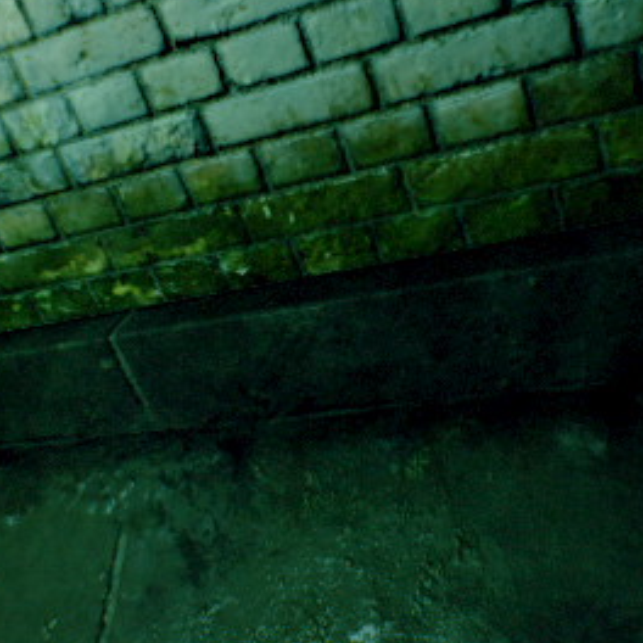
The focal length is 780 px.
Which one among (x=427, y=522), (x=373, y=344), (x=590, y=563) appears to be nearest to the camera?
(x=590, y=563)

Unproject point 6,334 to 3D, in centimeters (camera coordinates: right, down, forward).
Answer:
(-70, 2, 172)

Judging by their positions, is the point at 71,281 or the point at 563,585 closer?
the point at 563,585

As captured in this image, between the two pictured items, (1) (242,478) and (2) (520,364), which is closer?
(2) (520,364)

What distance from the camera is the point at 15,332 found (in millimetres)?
1717

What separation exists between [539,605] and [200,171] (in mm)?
887

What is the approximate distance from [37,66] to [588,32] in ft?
3.05

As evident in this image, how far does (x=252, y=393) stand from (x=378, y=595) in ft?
1.46

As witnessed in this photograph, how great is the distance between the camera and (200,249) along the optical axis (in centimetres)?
149

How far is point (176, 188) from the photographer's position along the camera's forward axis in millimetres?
1424

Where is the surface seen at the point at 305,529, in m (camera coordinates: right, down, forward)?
(-0.03, 0.34, 1.34)

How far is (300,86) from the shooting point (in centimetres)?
125

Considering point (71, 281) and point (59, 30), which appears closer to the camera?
point (59, 30)

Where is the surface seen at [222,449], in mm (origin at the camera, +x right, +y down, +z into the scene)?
(-187, 234, 1494)

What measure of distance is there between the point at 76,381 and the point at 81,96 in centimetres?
59

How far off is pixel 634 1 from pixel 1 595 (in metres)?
1.52

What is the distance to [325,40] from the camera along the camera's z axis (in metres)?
1.20

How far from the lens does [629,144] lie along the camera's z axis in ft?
3.84

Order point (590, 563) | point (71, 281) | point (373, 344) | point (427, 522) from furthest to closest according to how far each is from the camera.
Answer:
point (71, 281)
point (373, 344)
point (427, 522)
point (590, 563)

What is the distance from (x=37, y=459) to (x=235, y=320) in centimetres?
60

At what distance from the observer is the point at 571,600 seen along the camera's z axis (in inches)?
44.4

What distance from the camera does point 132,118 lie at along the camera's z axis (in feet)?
4.48

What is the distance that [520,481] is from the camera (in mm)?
1227
